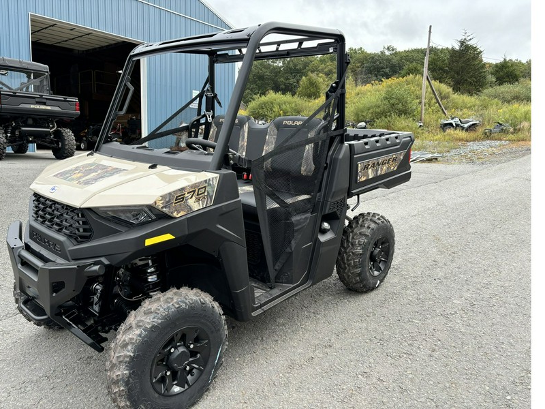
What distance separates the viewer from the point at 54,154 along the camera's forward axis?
1225cm

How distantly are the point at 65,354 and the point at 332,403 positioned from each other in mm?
1634

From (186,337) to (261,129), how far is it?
2004mm

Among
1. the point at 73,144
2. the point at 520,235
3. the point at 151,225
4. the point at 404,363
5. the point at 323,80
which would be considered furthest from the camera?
the point at 73,144

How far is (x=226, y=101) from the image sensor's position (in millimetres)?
2882

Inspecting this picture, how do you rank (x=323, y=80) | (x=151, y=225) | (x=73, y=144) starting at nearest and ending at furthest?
(x=151, y=225), (x=323, y=80), (x=73, y=144)

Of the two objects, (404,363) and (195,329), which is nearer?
(195,329)

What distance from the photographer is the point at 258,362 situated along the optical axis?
9.19 feet

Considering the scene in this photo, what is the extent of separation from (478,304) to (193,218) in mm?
2535

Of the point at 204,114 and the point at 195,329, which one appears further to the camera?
the point at 204,114

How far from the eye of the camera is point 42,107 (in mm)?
10885

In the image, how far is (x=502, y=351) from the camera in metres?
3.00

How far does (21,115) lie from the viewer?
1069 cm

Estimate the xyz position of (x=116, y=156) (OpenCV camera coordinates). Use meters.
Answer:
(-0.98, -0.30, 2.93)

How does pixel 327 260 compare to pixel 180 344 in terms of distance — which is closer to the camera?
pixel 180 344

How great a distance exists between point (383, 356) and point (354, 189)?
120 cm

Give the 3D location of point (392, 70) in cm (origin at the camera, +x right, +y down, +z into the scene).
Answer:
(1120, -1249, 4403)

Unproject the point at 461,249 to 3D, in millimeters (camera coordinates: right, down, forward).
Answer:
(1989, 470, 4994)

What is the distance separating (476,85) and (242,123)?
34.3m

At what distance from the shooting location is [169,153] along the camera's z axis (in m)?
2.71

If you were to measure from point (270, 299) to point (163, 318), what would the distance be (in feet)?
2.76

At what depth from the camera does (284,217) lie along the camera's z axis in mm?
2968

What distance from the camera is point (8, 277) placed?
395cm
